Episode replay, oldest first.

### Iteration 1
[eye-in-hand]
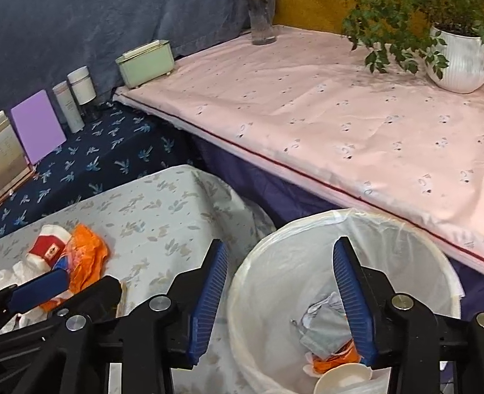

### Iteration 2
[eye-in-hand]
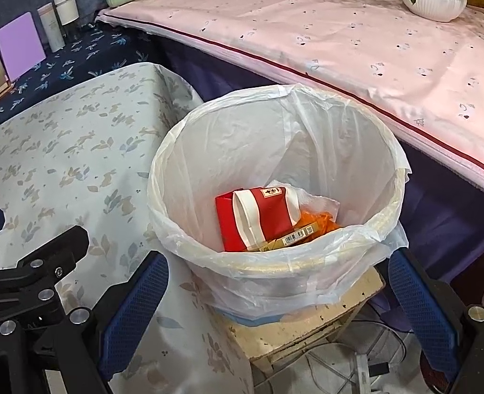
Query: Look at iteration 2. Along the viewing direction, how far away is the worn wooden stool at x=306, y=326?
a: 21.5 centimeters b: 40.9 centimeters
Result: b
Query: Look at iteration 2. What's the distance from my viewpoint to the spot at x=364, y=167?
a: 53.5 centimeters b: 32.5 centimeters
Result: b
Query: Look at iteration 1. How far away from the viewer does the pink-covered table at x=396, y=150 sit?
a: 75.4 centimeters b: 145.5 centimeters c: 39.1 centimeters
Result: c
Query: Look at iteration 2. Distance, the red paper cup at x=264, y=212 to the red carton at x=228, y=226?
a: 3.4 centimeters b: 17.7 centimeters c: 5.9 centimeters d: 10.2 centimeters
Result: c
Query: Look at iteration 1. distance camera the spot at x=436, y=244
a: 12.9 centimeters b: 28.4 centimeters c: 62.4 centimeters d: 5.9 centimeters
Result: b
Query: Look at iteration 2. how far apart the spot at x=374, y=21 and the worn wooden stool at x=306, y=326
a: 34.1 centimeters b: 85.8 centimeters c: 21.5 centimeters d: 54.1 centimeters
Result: d
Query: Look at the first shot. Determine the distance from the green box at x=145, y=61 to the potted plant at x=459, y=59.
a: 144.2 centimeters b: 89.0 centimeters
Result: b
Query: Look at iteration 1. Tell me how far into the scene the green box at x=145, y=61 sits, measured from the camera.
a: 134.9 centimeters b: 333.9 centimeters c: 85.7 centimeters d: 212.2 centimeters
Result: c
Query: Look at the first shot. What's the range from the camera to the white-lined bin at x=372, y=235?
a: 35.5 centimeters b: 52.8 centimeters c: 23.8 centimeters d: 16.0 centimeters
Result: a
